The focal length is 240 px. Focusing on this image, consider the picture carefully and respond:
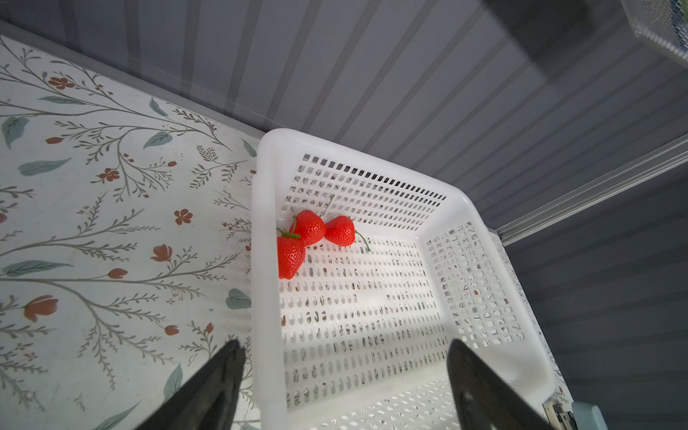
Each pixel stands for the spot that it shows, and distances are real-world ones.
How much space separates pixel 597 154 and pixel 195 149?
0.729 metres

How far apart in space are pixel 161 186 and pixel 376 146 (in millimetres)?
323

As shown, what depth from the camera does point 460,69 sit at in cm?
33.8

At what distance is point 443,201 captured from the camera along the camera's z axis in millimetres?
379

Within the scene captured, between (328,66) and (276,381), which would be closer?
(276,381)

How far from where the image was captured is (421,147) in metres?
0.446

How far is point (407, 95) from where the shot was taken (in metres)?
0.364

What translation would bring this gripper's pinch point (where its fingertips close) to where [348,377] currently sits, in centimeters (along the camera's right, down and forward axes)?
(0.5, 11.2, 16.2)

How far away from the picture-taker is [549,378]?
26.0cm

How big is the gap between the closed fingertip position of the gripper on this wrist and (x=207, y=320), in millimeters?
173

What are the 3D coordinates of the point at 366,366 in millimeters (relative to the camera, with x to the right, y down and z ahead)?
(26, 160, 272)

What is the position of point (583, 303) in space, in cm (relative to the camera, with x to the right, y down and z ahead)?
(54.7, 18.8, 54.7)

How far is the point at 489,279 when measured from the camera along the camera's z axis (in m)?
0.332

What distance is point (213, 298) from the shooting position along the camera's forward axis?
224 millimetres

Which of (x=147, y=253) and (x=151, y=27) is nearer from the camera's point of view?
(x=147, y=253)

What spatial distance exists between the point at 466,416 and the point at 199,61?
0.403 metres

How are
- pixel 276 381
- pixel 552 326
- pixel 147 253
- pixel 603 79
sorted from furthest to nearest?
1. pixel 552 326
2. pixel 603 79
3. pixel 147 253
4. pixel 276 381

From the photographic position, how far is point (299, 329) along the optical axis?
0.251 metres

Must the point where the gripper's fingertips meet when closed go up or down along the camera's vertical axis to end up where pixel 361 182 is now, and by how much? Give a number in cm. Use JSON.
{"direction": "up", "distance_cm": 8.8}

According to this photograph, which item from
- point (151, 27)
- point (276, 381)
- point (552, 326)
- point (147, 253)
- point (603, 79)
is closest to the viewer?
point (276, 381)

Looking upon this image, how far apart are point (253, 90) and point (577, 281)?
0.778 m

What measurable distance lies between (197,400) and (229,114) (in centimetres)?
37.8

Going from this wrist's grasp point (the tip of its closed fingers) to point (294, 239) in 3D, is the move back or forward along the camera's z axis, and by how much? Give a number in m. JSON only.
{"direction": "forward", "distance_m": 0.158}

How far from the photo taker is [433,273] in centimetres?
40.2

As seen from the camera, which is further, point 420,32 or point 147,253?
point 420,32

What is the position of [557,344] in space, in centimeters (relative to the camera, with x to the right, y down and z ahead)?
(50.7, 28.6, 56.8)

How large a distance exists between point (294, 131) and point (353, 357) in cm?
23.5
